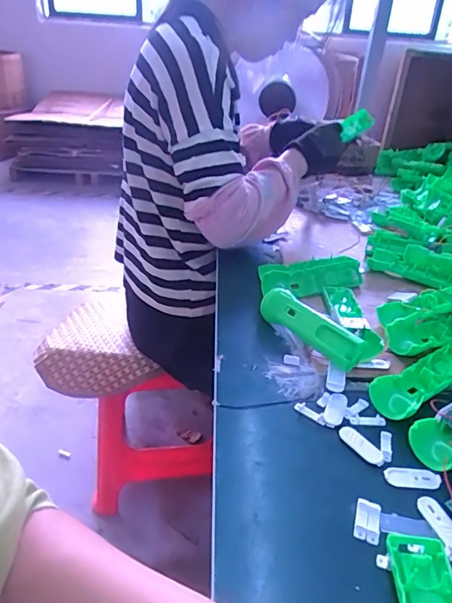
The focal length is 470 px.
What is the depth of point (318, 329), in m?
0.578
